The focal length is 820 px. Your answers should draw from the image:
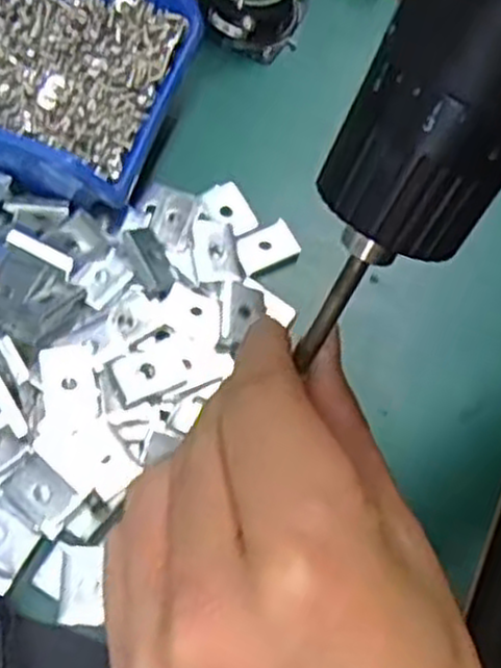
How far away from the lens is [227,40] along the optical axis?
43.0cm

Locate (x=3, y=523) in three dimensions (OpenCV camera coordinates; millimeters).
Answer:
(-94, 73, 304)

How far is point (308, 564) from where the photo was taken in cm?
14.4

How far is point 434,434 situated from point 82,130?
198 millimetres

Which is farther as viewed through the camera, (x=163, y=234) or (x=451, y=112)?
(x=163, y=234)

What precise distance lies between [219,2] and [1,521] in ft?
0.89

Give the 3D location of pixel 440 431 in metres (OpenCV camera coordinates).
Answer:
(0.082, 0.043, 0.360)

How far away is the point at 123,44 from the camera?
373 millimetres

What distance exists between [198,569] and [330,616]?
2.8cm

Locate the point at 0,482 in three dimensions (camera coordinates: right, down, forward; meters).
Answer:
(-0.096, 0.057, 0.308)

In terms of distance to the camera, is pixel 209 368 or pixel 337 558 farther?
pixel 209 368

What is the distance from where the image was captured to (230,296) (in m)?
0.35

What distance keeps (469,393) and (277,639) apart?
234 millimetres

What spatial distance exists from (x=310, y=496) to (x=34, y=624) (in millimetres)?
188

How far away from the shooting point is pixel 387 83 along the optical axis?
0.16 m

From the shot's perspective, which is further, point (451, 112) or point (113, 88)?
point (113, 88)

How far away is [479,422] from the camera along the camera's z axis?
35.9 centimetres

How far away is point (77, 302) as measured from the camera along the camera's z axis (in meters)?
0.34

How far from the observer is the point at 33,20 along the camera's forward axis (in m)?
0.38

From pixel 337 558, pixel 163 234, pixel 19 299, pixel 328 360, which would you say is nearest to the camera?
pixel 337 558

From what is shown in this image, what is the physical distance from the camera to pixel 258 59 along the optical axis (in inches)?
16.98

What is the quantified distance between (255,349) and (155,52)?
8.85 inches

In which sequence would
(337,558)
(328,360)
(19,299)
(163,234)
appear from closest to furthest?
(337,558) → (328,360) → (19,299) → (163,234)
